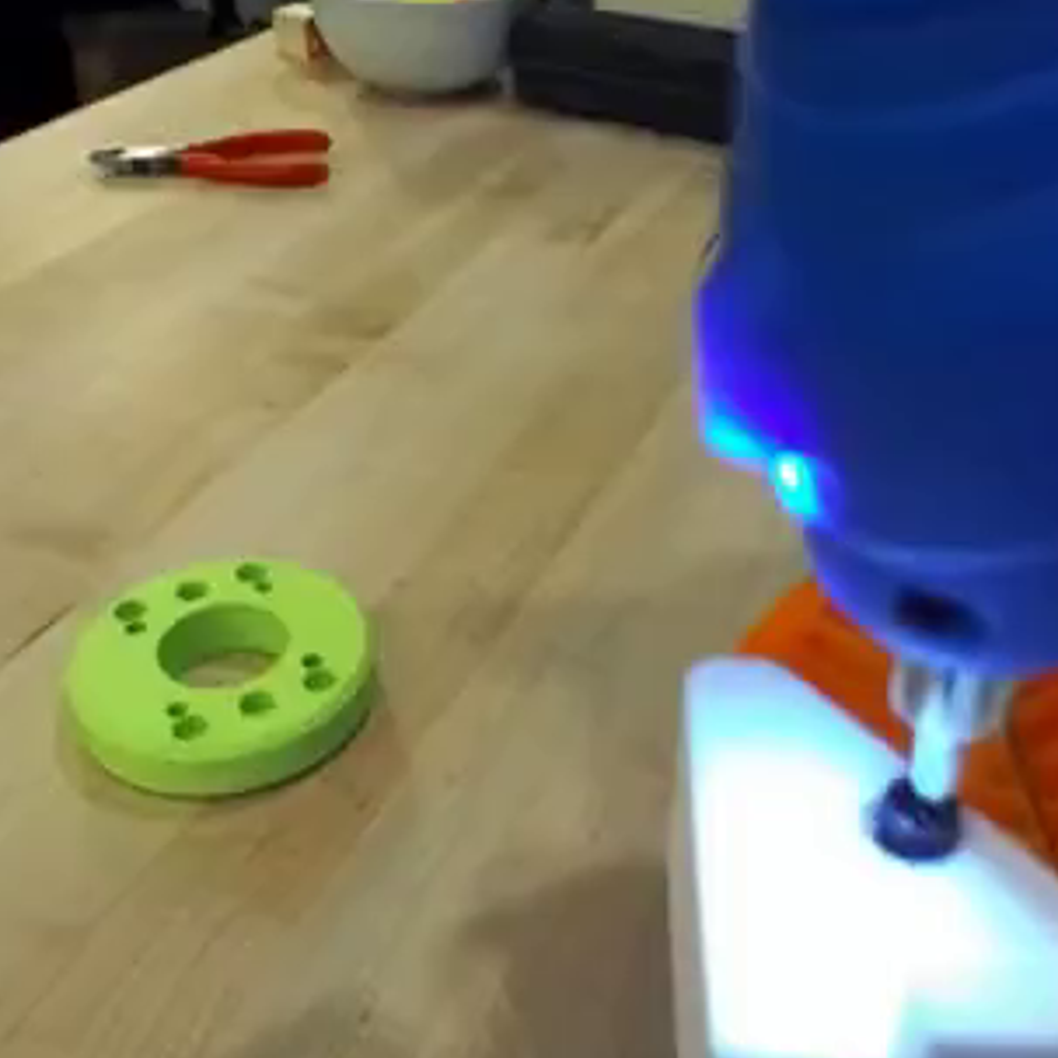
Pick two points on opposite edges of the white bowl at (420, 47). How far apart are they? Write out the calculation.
True span: about 12.4 cm
Opposite edges: (316, 19), (511, 19)
Span in the image = 511 - 316 = 195 px
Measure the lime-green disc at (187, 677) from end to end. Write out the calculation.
True span: about 8.6 cm
Opposite edges: (68, 677), (368, 677)
Span in the image = 368 - 68 = 300 px
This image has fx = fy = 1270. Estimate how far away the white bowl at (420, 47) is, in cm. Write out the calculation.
Depth = focal length * true span / span in the image = 1270 * 12.4 / 195 = 80.8 cm
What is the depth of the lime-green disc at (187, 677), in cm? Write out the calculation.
Depth = focal length * true span / span in the image = 1270 * 8.6 / 300 = 36.4 cm
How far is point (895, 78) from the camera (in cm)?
9.1
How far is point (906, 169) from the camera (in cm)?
9.3
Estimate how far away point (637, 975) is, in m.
0.322
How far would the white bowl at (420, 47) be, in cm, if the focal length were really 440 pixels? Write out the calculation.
Depth = focal length * true span / span in the image = 440 * 12.4 / 195 = 28.0 cm
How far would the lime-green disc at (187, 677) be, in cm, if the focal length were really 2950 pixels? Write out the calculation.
Depth = focal length * true span / span in the image = 2950 * 8.6 / 300 = 84.6 cm
